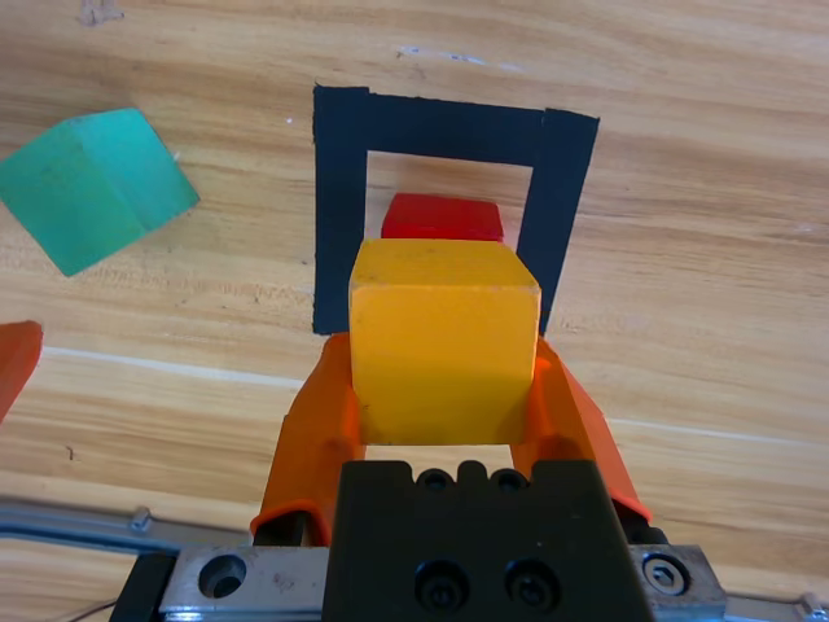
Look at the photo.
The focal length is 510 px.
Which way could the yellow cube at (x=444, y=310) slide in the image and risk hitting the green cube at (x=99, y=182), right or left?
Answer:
Left.
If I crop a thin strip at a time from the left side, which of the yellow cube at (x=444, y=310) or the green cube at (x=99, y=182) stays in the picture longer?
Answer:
The yellow cube.
